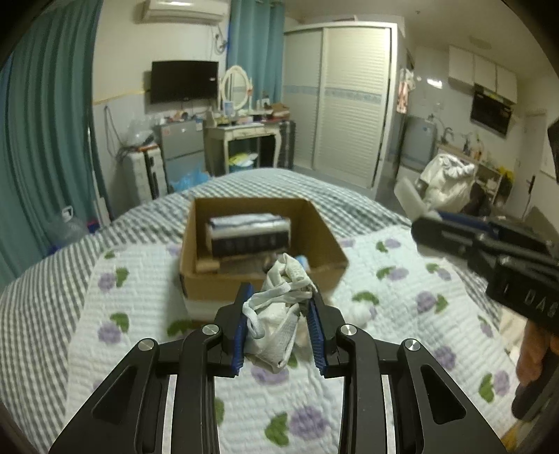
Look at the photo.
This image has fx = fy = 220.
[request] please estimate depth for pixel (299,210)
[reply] Maybe 0.420 metres.
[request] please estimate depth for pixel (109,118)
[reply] Maybe 1.224 metres.
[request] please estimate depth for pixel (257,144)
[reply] Maybe 2.456 metres.
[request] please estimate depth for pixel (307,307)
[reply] Maybe 0.104 metres.
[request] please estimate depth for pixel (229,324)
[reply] Maybe 0.082 metres.
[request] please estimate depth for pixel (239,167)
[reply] Maybe 2.078 metres.
